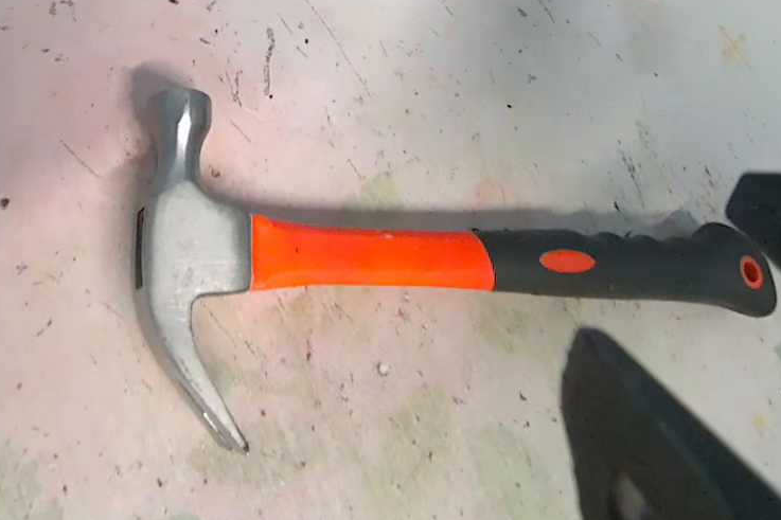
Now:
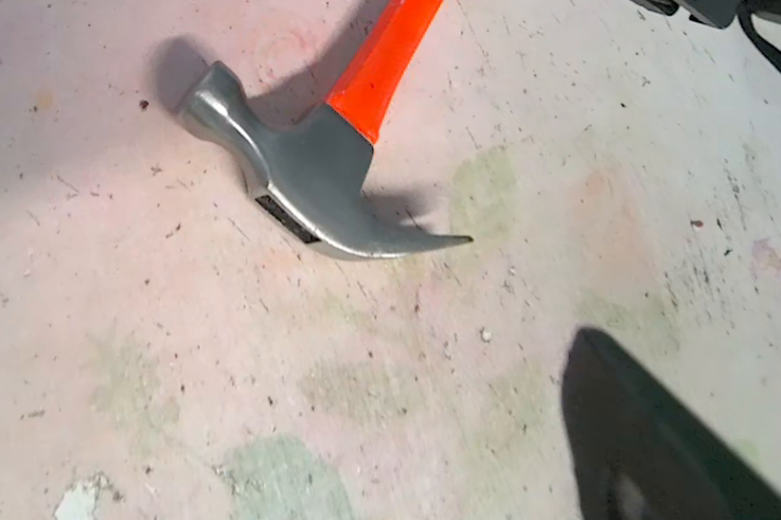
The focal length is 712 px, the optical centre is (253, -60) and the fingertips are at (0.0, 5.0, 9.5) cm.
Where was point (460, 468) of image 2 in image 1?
[365, 511]
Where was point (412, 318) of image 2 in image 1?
[304, 366]
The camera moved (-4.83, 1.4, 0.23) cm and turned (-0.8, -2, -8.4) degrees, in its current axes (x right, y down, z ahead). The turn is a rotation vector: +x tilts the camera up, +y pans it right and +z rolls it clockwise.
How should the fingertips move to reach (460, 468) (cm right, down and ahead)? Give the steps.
Same point in image 1: (365, 511)
Lens distortion: small
With the camera's turn undone = (365, 511) rotated by (0.8, 2, 8.4) degrees = (306, 509)
Shift in x = 306 - 460 = -154 px
Pixels from centre = 306 - 253 = 53 px
Depth = (focal length * move right - pixels from centre * move ahead) / shift = (712 * (-4.83) - 53 * 0.23) / (-154) = (-3438.96 - 12.19) / (-154) = -3451.15 / (-154) = 22.4 cm
Right of the camera ≈ 6.6 cm
Down from the camera ≈ 15.5 cm
Offset = (right, down, depth) - fingertips = (6.6, 15.5, 22.4) - (0.0, 5.0, 9.5) = (6.6, 10.5, 12.9) cm
Would closing now pinch that exact spot? no
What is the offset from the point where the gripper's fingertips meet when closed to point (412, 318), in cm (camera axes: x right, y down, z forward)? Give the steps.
Same point in image 1: (304, 366)
Lens distortion: small
With the camera's turn undone = (304, 366) rotated by (0.8, 2, 8.4) degrees = (267, 358)
Shift in x = 267 - 412 = -145 px
Pixels from centre = 267 - 253 = 14 px
Depth = (focal length * move right - pixels from centre * move ahead) / shift = (712 * (-4.83) - 14 * 0.23) / (-145) = (-3438.96 - 3.22) / (-145) = -3442.18 / (-145) = 23.7 cm
Right of the camera ≈ 5.3 cm
Down from the camera ≈ 11.7 cm
Offset = (right, down, depth) - fingertips = (5.3, 11.7, 23.7) - (0.0, 5.0, 9.5) = (5.3, 6.7, 14.2) cm
Would closing now pinch that exact spot? no
